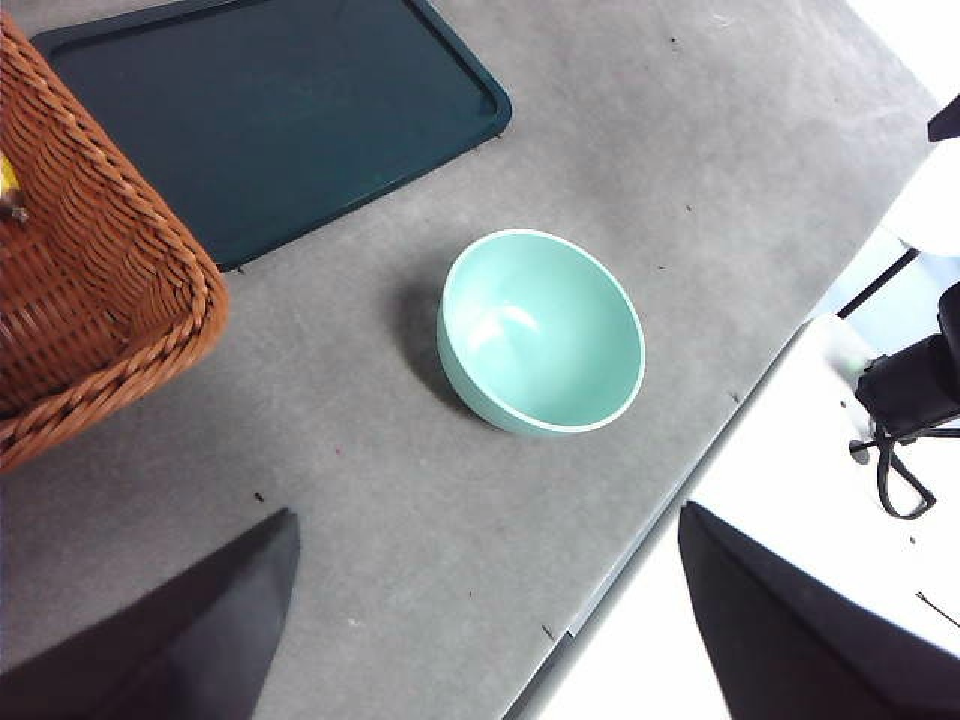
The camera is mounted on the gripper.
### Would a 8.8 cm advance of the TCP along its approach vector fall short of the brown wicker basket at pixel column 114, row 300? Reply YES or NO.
YES

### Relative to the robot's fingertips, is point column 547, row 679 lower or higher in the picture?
lower

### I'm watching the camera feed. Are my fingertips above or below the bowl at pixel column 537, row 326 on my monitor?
below

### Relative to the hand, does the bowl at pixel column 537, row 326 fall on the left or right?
right

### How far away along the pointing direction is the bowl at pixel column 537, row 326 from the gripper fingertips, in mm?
296 mm

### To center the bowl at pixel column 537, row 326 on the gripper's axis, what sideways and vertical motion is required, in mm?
27 mm right; 56 mm down

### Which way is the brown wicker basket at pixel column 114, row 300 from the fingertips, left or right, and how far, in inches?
6.8 in left

